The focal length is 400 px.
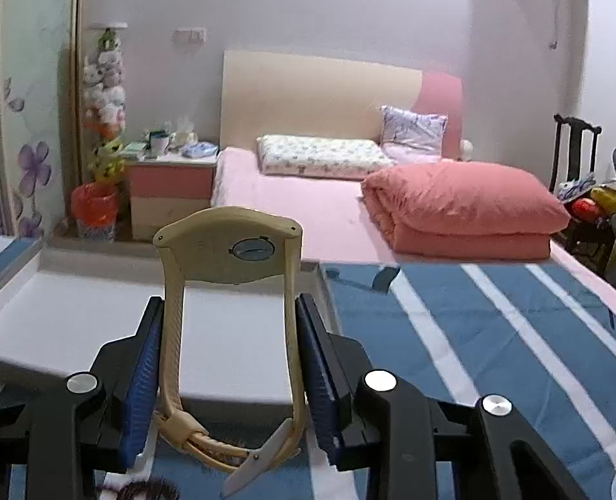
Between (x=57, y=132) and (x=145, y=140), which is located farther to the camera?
(x=145, y=140)

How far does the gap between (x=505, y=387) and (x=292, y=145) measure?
1.82m

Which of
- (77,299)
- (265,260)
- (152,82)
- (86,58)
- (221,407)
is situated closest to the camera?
(265,260)

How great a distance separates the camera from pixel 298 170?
1838 millimetres

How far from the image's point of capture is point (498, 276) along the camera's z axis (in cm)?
52.7

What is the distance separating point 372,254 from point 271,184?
652mm

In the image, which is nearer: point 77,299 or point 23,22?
point 77,299

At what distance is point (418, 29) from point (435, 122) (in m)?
0.58

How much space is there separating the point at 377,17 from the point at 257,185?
1.29 metres

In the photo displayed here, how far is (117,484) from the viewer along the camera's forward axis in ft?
0.65

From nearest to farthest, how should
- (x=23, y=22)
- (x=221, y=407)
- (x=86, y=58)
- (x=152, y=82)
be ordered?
(x=221, y=407) → (x=23, y=22) → (x=86, y=58) → (x=152, y=82)

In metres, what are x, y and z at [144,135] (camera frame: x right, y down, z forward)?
(-0.930, -0.653, 2.094)

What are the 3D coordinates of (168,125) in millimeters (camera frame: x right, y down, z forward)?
(-785, -708, 2100)

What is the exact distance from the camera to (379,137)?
225.4 cm

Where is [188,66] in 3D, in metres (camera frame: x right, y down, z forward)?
(-0.640, -1.020, 1.979)

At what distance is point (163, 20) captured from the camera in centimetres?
183.8

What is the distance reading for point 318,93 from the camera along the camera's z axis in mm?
2110

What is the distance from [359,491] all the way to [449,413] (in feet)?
0.63

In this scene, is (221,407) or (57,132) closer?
(221,407)

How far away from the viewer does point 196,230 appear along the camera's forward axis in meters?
0.12

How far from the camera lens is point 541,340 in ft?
1.28

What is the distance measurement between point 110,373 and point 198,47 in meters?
2.25

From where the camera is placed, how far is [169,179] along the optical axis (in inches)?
74.79
